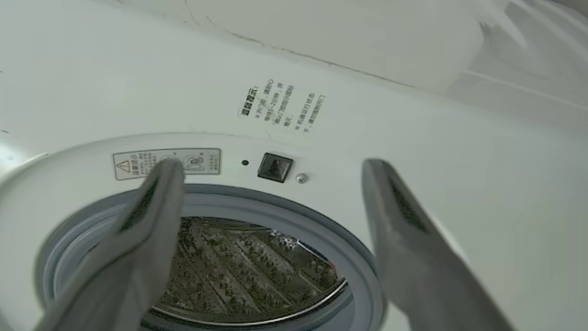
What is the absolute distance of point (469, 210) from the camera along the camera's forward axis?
339mm

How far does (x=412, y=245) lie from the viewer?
8.5 centimetres

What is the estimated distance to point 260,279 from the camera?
0.822 metres

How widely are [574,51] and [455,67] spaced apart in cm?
27.9

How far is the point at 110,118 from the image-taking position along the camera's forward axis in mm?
280

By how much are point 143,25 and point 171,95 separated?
0.045 metres

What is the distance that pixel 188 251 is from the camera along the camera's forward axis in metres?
0.824

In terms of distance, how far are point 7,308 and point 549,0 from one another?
0.920m

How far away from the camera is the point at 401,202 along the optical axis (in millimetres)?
97

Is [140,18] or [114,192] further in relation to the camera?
[114,192]

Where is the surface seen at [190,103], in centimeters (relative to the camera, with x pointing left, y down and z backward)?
(6.4, -3.9, -27.4)

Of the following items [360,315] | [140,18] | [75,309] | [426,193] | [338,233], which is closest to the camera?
[75,309]

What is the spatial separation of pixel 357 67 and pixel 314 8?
0.086 m

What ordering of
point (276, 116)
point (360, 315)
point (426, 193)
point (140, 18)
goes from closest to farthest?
point (140, 18) < point (276, 116) < point (426, 193) < point (360, 315)

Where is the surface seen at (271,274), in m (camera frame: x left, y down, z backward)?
(0.043, 0.197, -0.829)

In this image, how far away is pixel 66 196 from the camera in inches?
13.72

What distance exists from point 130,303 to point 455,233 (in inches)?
12.47

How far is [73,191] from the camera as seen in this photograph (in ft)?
1.132

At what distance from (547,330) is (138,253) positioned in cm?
47.3

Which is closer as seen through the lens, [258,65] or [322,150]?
[258,65]

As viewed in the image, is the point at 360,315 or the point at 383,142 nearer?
the point at 383,142

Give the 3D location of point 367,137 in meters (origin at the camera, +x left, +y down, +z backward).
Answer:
(-0.047, -0.019, -0.295)

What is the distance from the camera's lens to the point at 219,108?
10.94 inches
